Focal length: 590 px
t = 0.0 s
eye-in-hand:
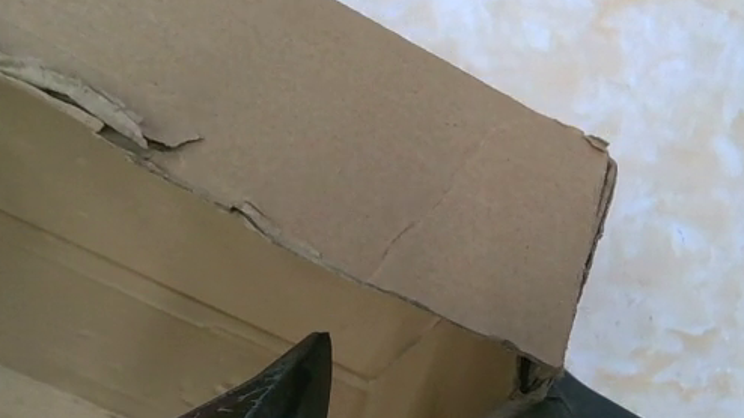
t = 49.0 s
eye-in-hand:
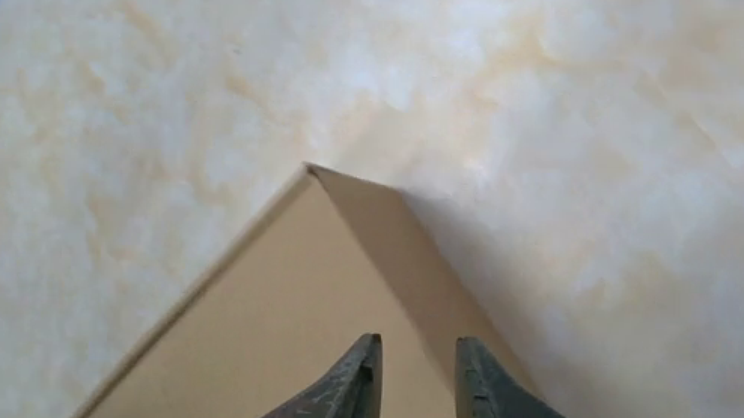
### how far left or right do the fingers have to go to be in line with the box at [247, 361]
0.062 m left.

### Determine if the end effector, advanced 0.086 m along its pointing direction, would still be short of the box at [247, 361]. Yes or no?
No.

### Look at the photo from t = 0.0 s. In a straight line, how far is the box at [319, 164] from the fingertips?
About 0.064 m.

